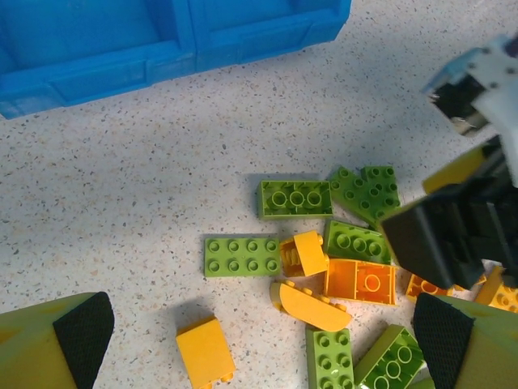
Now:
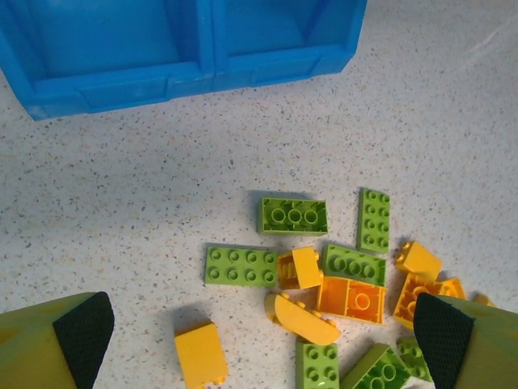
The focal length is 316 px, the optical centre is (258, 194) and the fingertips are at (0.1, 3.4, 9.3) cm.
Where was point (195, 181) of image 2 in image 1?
[187, 171]
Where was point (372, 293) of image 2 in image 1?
[382, 273]
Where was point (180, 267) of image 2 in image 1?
[177, 261]
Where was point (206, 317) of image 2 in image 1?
[209, 311]
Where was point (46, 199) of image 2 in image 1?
[30, 202]
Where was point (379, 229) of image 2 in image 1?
[385, 206]
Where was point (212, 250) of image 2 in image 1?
[210, 242]
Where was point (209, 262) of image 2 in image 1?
[207, 255]
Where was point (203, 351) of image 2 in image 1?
[207, 348]
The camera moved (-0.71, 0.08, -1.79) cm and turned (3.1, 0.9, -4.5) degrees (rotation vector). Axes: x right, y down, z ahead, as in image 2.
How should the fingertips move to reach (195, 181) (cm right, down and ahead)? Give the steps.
In image 1: (187, 171)
Lens distortion: small
Without the rotation = (187, 171) rotated by (-3.1, -0.9, 4.5) degrees = (183, 182)
Shift in x = 183 - 195 = -12 px
Pixels from centre = 183 - 258 = -75 px
Depth = (focal length * move right - pixels from centre * move ahead) / shift = (316 * (-0.71) - (-75) * (-1.79)) / (-12) = (-224.36 - 134.25) / (-12) = -358.61 / (-12) = 29.9 cm
Right of the camera = (x - centre x) * depth / focal length = (195 - 258) * 29.9 / 316 = -6.0 cm
Down from the camera = (y - centre y) * depth / focal length = (181 - 194) * 29.9 / 316 = -1.2 cm
Offset = (right, down, depth) - fingertips = (-6.0, -1.2, 29.9) - (0.1, 3.4, 9.3) = (-6.1, -4.6, 20.6) cm
Is that point where the fingertips would close? no
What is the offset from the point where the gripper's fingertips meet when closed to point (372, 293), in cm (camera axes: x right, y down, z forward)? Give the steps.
In image 1: (382, 273)
Lens distortion: small
Without the rotation = (382, 273) rotated by (-3.1, -0.9, 4.5) degrees = (371, 300)
Shift in y = 300 - 293 = 7 px, too small to triangulate
Estimated depth: about 27.1 cm
Right of the camera = (x - centre x) * depth / focal length = (372 - 258) * 27.1 / 316 = 9.8 cm
Down from the camera = (y - centre y) * depth / focal length = (293 - 194) * 27.1 / 316 = 8.5 cm
Offset = (right, down, depth) - fingertips = (9.8, 8.5, 27.1) - (0.1, 3.4, 9.3) = (9.7, 5.1, 17.8) cm
Is that point where the fingertips would close? no
